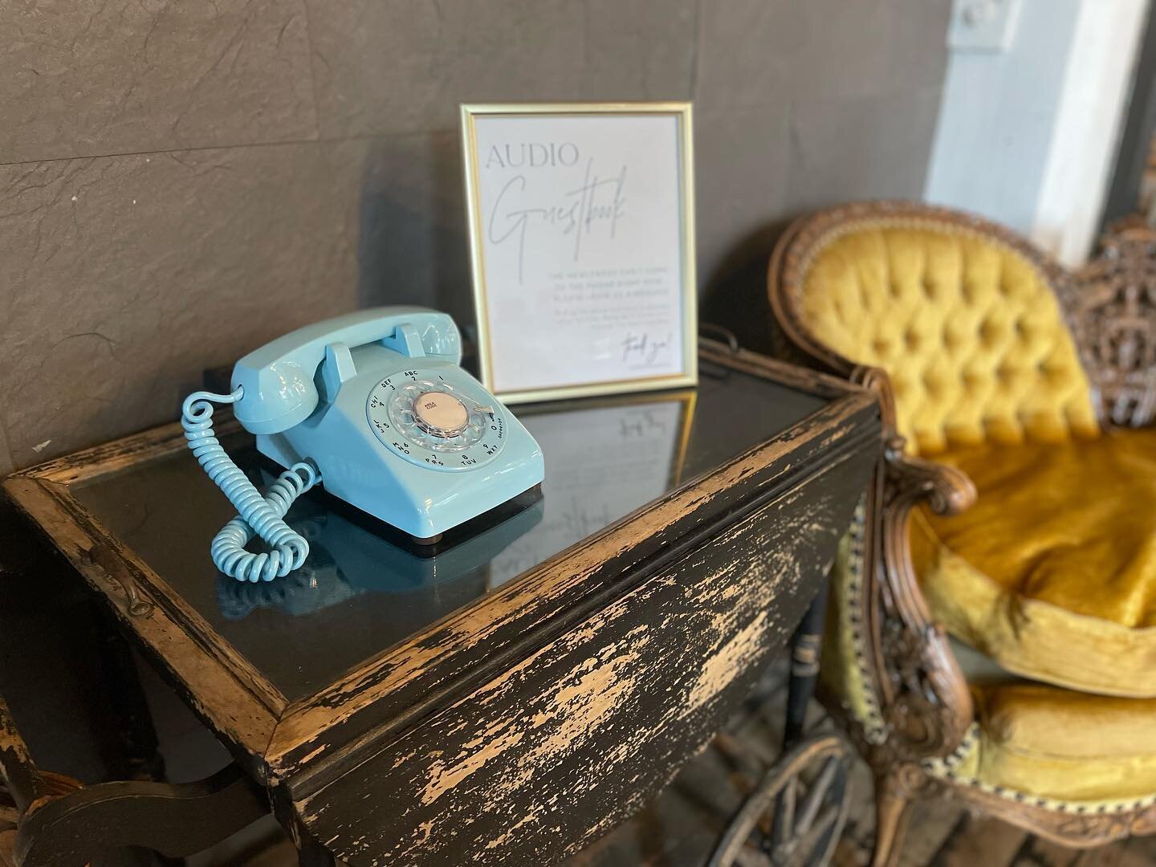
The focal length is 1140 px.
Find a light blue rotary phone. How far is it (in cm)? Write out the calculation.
Position in the image: (362, 435)
Opposite edges: (199, 459), (507, 410)
Span in pixels = sqrt((507 - 199)**2 + (459 - 410)**2) = 312 px
Actual span ~ 23.0 cm
Distance = focal length * actual span / span in pixels = 1140 * 23.0 / 312 = 84.0 cm
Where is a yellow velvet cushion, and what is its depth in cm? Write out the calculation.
Position in the image: (950, 334)
Opposite edges: (819, 251), (1096, 429)
Span in pixels = sqrt((1096 - 819)**2 + (429 - 251)**2) = 329 px
Actual span ~ 45.3 cm
Distance = focal length * actual span / span in pixels = 1140 * 45.3 / 329 = 157.0 cm
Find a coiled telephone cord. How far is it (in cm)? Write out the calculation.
Position in the image: (247, 501)
Opposite edges: (197, 392), (282, 577)
Span in pixels = sqrt((282 - 197)**2 + (577 - 392)**2) = 204 px
Actual span ~ 14.2 cm
Distance = focal length * actual span / span in pixels = 1140 * 14.2 / 204 = 79.4 cm
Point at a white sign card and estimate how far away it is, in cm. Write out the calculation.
Position in the image: (583, 246)
Opposite edges: (573, 107), (592, 392)
Span in pixels = sqrt((592 - 573)**2 + (392 - 107)**2) = 286 px
Actual span ~ 27.2 cm
Distance = focal length * actual span / span in pixels = 1140 * 27.2 / 286 = 108.4 cm
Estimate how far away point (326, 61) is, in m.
1.004
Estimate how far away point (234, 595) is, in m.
0.768
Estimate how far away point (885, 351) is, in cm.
150.3
